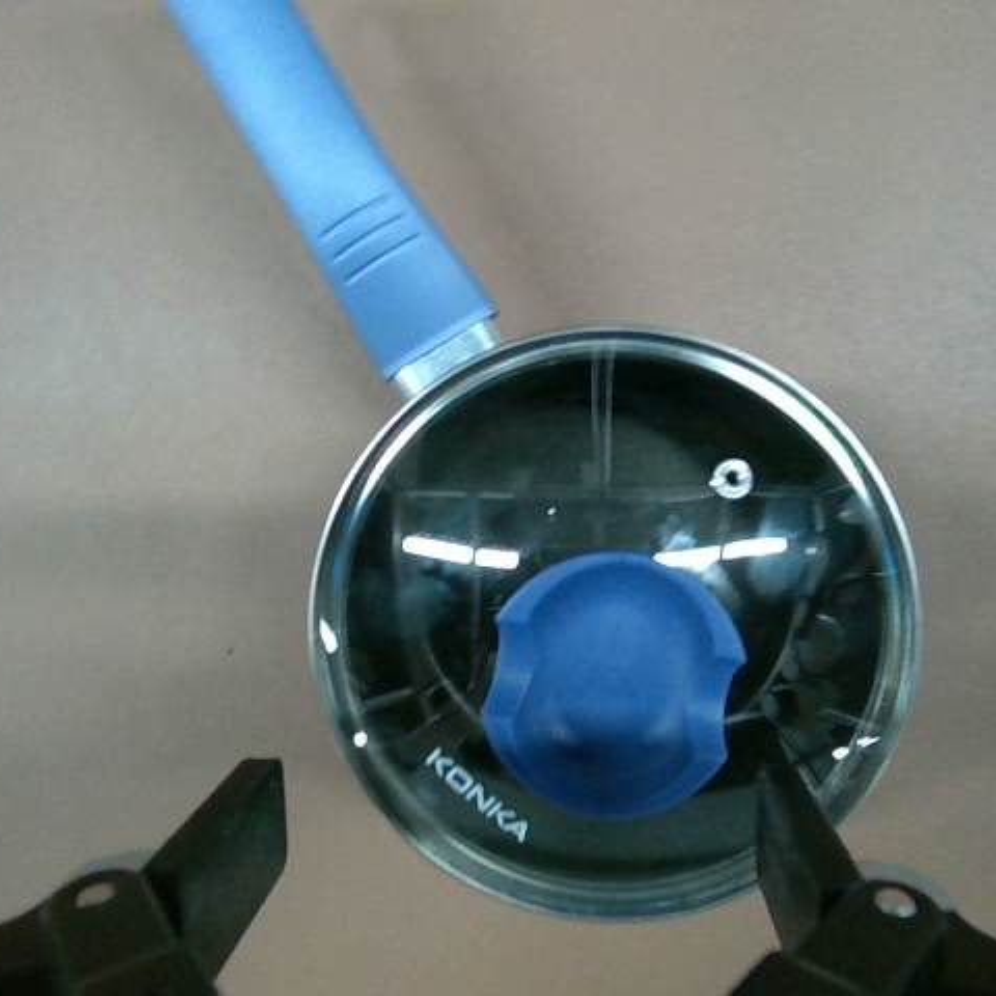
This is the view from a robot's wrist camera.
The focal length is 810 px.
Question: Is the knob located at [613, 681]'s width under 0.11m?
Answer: yep

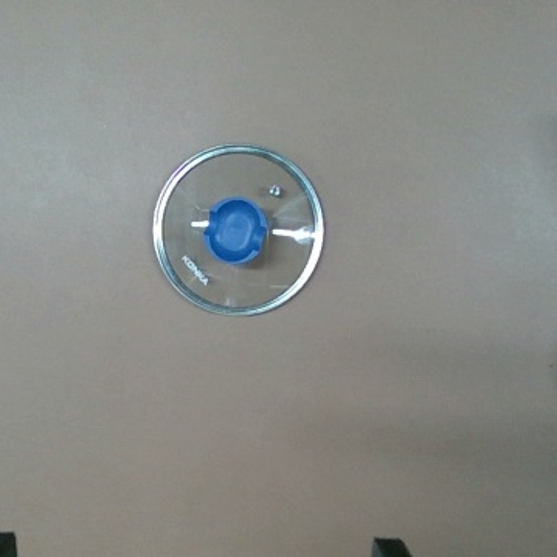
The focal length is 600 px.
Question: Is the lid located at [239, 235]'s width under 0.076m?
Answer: nope

